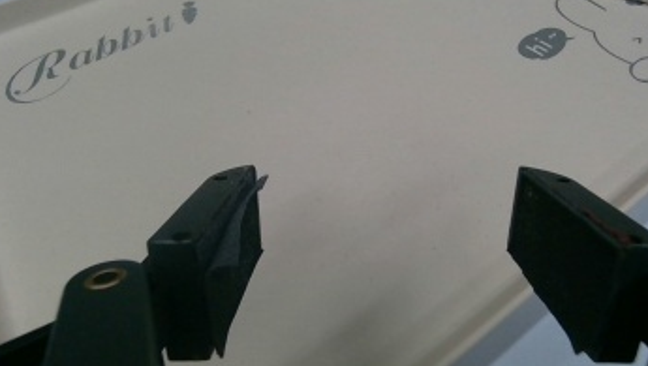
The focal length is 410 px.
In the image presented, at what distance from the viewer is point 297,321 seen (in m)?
0.14

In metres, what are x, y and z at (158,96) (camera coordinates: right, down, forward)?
(-0.079, -0.041, 0.198)

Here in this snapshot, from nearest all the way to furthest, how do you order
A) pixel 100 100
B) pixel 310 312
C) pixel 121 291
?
pixel 121 291, pixel 310 312, pixel 100 100

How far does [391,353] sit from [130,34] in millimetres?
206

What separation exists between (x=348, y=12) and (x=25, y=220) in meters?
0.18

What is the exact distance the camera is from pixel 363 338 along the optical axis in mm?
136

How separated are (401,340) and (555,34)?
0.587 ft

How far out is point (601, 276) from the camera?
0.223 feet

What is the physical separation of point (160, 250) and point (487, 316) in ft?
0.37

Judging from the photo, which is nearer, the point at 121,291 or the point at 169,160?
the point at 121,291

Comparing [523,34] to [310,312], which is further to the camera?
[523,34]

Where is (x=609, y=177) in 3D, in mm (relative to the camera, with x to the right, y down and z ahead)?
(119, -2, 162)

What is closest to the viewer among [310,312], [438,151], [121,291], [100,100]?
[121,291]

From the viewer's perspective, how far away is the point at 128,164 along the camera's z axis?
0.18 m

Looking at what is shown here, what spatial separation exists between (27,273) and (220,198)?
0.381 ft

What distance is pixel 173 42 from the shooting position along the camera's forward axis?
218 mm

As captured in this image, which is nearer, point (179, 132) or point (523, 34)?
point (179, 132)

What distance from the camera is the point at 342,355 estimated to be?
0.438ft

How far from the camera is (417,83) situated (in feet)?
0.64

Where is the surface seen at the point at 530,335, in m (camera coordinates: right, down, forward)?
(0.069, 0.051, 0.133)

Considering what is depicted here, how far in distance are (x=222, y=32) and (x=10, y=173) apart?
117mm

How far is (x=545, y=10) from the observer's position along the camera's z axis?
0.716ft

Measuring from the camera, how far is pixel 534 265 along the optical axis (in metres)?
0.09
